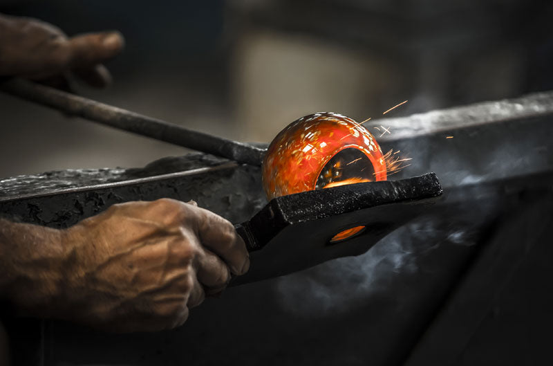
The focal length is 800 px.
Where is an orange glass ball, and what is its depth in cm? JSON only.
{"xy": [321, 155], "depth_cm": 62.8}
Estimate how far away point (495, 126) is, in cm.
83.4
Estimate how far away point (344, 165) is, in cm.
63.9
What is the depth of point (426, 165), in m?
0.806
